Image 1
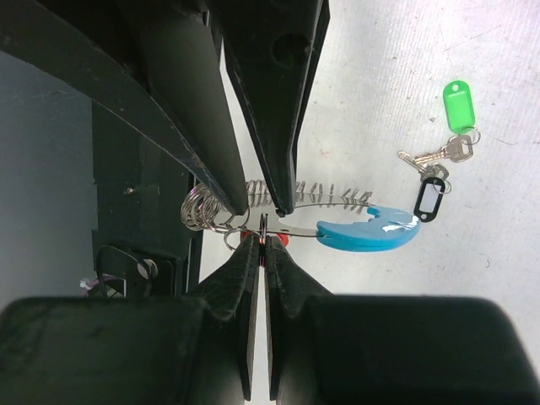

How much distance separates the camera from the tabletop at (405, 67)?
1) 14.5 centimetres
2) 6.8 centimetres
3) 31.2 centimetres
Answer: 3) 31.2 centimetres
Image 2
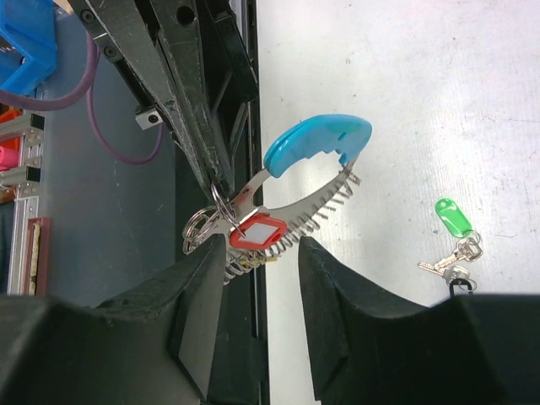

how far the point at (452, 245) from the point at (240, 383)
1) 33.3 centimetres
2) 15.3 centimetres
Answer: 1) 33.3 centimetres
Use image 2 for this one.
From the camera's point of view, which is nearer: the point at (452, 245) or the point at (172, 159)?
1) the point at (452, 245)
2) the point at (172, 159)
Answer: 1) the point at (452, 245)
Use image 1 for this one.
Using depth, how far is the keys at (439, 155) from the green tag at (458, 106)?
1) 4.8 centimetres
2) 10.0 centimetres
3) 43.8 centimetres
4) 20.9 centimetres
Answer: 1) 4.8 centimetres
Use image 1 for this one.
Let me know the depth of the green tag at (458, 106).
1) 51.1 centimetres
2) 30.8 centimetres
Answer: 2) 30.8 centimetres
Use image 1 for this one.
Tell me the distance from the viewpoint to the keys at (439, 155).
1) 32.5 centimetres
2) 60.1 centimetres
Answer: 1) 32.5 centimetres
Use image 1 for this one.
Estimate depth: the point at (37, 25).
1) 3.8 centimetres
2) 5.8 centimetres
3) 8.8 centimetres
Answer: 2) 5.8 centimetres
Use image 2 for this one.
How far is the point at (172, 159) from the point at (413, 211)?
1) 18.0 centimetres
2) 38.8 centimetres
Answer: 2) 38.8 centimetres
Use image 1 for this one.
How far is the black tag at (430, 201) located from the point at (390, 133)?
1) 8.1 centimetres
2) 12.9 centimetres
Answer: 1) 8.1 centimetres
